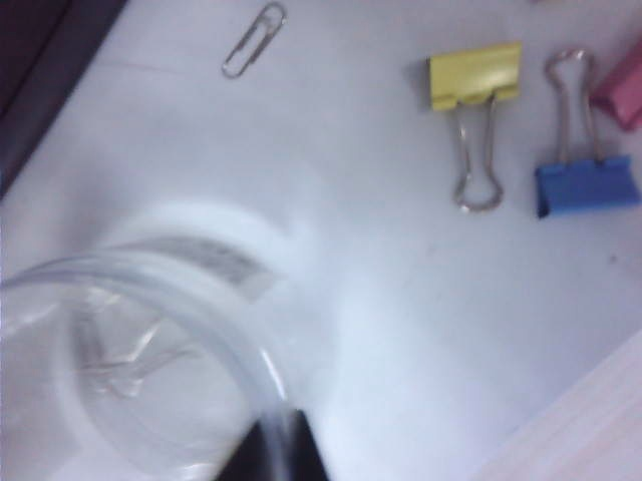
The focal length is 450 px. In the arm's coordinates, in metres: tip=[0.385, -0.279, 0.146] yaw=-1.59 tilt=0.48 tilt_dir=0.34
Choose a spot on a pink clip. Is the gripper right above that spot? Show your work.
Pink clip: pixel (618, 94)
Spot straight below the gripper: (335, 339)
Gap right in the image ≈ 0.080 m
Gap up in the image ≈ 0.081 m
Image right, in the arm's axes = (cos(yaw), sin(yaw)) = (cos(-1.59), sin(-1.59)) = (-0.019, -1.000)
Image up, in the arm's axes = (-sin(yaw), cos(yaw)) = (1.000, -0.019)
Move = gap right · image right + gap up · image up = 0.080 · (-0.019, -1.000) + 0.081 · (1.000, -0.019) = (0.079, -0.082) m
New position = tip + move = (0.385, -0.279) + (0.079, -0.082) = (0.464, -0.361) m
Length of the move = √(0.079² + (-0.082)²) = 0.114 m
Lined up (within 0.02 m)? 0.114 ≥ 0.02, so no
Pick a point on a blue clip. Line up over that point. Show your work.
Blue clip: pixel (589, 184)
Spot straight below the gripper: (335, 339)
Gap right in the image ≈ 0.076 m
Gap up in the image ≈ 0.054 m
Image right, in the arm's axes = (cos(yaw), sin(yaw)) = (cos(-1.59), sin(-1.59)) = (-0.019, -1.000)
Image up, in the arm's axes = (-sin(yaw), cos(yaw)) = (1.000, -0.019)
Move = gap right · image right + gap up · image up = 0.076 · (-0.019, -1.000) + 0.054 · (1.000, -0.019) = (0.053, -0.077) m
New position = tip + move = (0.385, -0.279) + (0.053, -0.077) = (0.438, -0.356) m
Length of the move = √(0.053² + (-0.077)²) = 0.093 m
Lined up before the move (within 0.02 m)? 0.093 ≥ 0.02, so no
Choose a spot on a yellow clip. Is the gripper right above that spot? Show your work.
Yellow clip: pixel (464, 75)
Spot straight below the gripper: (335, 339)
Gap right in the image ≈ 0.038 m
Gap up in the image ≈ 0.086 m
Image right, in the arm's axes = (cos(yaw), sin(yaw)) = (cos(-1.59), sin(-1.59)) = (-0.019, -1.000)
Image up, in the arm's axes = (-sin(yaw), cos(yaw)) = (1.000, -0.019)
Move = gap right · image right + gap up · image up = 0.038 · (-0.019, -1.000) + 0.086 · (1.000, -0.019) = (0.085, -0.040) m
New position = tip + move = (0.385, -0.279) + (0.085, -0.040) = (0.470, -0.319) m
Length of the move = √(0.085² + (-0.040)²) = 0.094 m
Lined up (within 0.02 m)? 0.094 ≥ 0.02, so no
